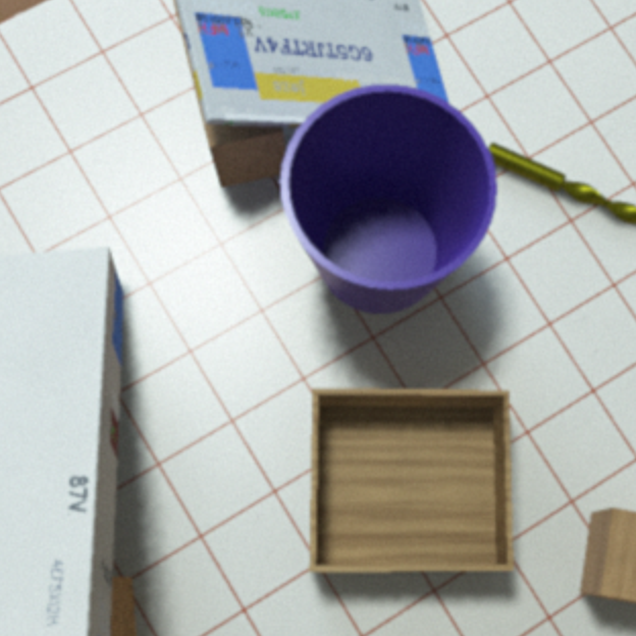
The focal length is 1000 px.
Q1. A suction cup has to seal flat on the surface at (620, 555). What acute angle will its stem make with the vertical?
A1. Roughly 0 degrees

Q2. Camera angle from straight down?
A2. Roughly 14 degrees

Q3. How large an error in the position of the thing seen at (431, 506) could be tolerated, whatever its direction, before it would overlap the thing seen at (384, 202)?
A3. Roughly 3.7 cm

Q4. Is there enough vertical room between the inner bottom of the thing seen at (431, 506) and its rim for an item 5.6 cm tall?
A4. No

